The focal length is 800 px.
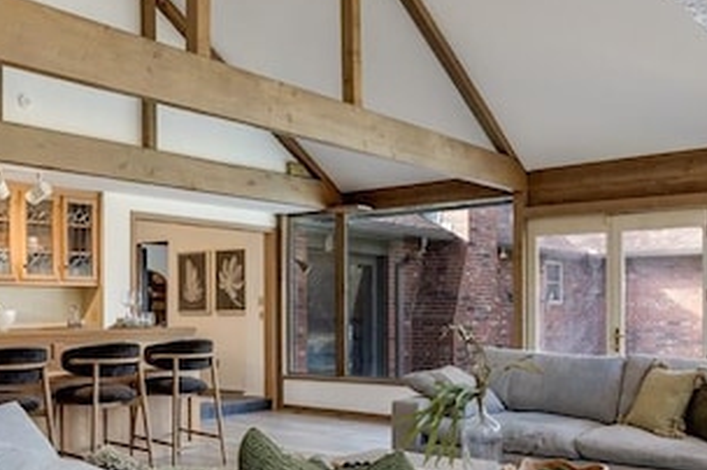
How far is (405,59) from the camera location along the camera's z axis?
266 inches

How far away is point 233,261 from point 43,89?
11.6ft

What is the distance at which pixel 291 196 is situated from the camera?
815cm

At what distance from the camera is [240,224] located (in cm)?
851

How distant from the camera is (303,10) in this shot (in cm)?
671

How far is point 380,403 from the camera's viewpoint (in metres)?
8.01

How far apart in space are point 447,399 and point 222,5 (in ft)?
16.1

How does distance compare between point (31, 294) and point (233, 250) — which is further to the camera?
point (233, 250)

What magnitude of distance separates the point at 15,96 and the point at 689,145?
522 cm

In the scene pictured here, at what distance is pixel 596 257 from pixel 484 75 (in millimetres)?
1818

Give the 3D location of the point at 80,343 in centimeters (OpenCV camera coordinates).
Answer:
(-204, 82, 591)

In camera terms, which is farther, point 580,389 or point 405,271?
point 405,271

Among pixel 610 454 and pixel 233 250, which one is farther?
pixel 233 250

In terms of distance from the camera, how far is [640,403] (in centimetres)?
451

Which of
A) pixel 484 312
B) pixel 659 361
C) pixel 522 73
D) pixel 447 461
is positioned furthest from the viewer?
pixel 484 312

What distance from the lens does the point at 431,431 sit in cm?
327

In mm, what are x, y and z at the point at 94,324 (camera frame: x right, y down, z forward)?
(-2415, 846, 7396)

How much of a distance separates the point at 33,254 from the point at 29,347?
2.47 m

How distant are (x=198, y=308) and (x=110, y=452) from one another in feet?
26.1

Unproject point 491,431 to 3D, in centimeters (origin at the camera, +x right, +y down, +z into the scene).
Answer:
(57, 81, 321)

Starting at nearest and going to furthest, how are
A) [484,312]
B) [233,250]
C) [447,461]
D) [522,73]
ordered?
[447,461]
[522,73]
[484,312]
[233,250]

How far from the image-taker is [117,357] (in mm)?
5165

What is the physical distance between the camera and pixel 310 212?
887cm
